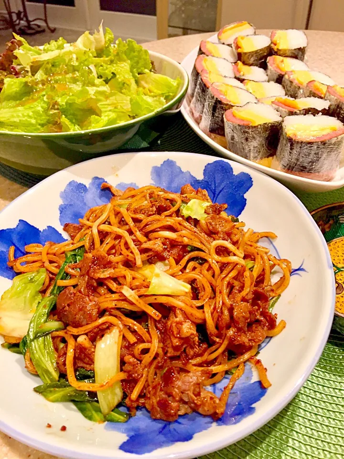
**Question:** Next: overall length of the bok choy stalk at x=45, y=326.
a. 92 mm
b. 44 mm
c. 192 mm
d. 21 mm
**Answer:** a.

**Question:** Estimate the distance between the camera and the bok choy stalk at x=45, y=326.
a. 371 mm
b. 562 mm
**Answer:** a.

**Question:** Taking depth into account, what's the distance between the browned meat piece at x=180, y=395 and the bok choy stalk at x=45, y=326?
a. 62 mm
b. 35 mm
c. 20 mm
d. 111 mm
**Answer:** d.

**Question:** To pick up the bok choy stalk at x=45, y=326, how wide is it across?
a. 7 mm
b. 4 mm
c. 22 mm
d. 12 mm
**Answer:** c.

